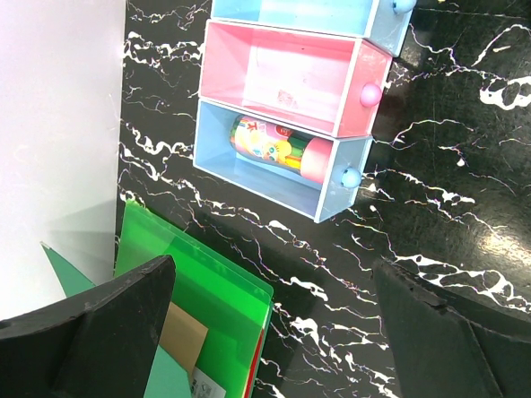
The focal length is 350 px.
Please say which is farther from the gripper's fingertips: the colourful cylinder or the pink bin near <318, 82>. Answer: the pink bin
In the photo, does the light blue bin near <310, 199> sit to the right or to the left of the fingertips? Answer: right
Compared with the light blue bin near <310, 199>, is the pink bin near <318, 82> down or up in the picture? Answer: up
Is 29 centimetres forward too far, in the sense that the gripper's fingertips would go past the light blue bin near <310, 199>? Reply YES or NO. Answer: YES
